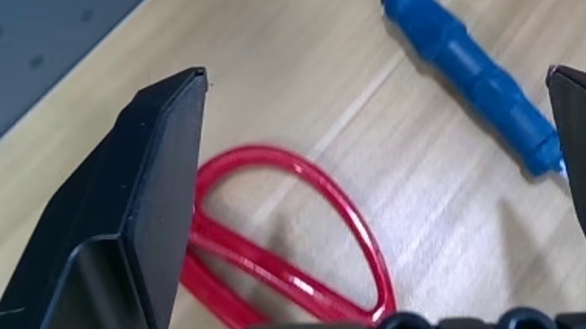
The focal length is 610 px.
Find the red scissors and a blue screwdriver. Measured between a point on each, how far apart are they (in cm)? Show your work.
Red scissors: at (212, 237), depth ≈ 21.8 cm
Blue screwdriver: at (435, 33), depth ≈ 23.5 cm
Offset in the image plane ≈ 11.0 cm
Depth offset = 23.5 − 21.8 = 1.7 cm
Distance = √(offset in the image plane² + depth offset²) = √(11.0² + 1.7²) = 11.1 cm
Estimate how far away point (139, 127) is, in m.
0.098
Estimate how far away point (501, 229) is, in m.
0.215
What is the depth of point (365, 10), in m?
0.253
